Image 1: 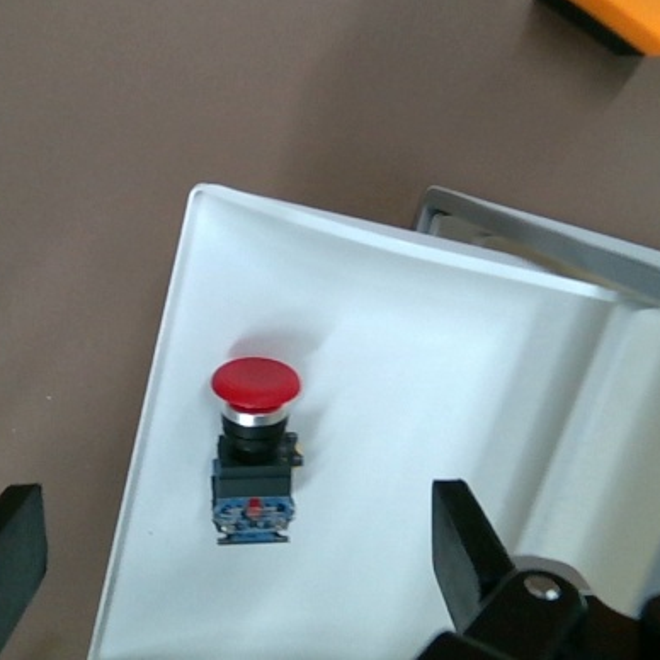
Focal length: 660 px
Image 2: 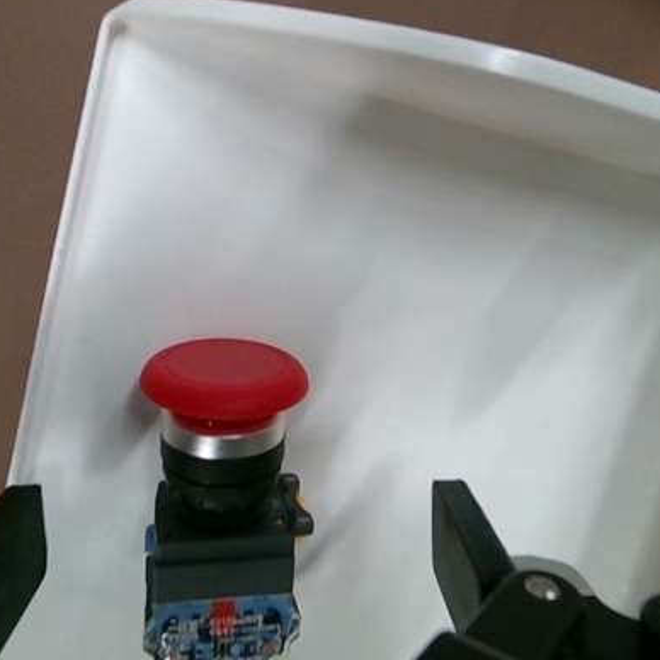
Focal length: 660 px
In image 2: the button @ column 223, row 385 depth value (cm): 14
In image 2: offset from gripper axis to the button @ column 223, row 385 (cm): 0 left, 3 up
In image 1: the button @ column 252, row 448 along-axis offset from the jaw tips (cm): 11
